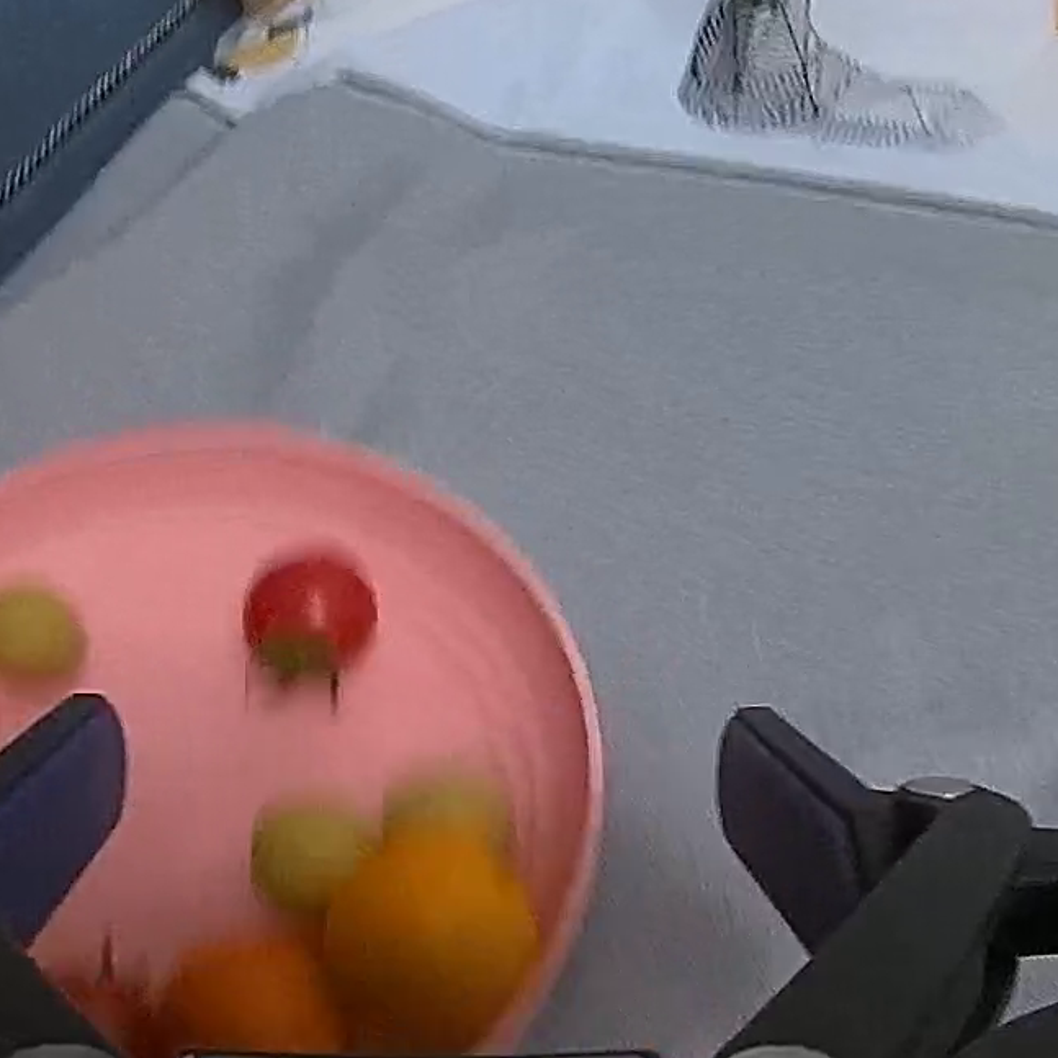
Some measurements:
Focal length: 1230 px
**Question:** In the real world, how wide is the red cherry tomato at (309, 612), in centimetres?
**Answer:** Maybe 3 centimetres.

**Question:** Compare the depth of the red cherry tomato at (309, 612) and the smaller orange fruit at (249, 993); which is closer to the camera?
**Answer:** The smaller orange fruit is closer.

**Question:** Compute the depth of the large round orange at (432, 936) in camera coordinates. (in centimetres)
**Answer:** It's about 20 centimetres away.

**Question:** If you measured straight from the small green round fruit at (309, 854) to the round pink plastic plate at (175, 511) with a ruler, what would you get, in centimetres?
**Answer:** It comes to 11 centimetres.

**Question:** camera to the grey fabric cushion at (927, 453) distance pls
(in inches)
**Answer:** Roughly 12 inches from the viewpoint.

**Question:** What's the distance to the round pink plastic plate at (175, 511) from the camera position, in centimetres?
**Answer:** Somewhere near 31 centimetres.

